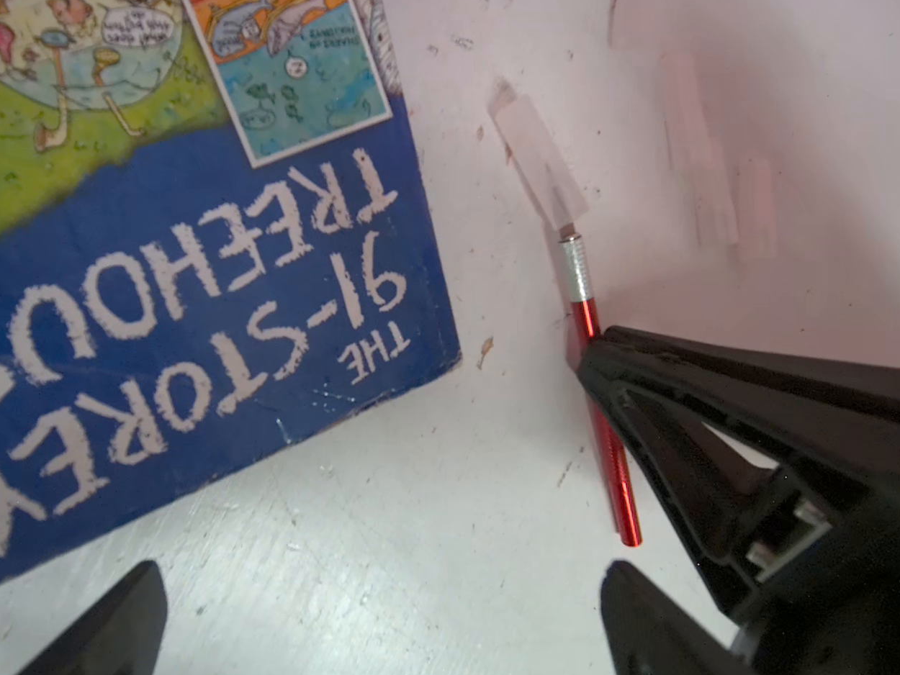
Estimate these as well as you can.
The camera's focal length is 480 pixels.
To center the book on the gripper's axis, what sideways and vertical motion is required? left: 59 mm and up: 59 mm
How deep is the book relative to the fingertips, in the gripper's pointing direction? 24 mm
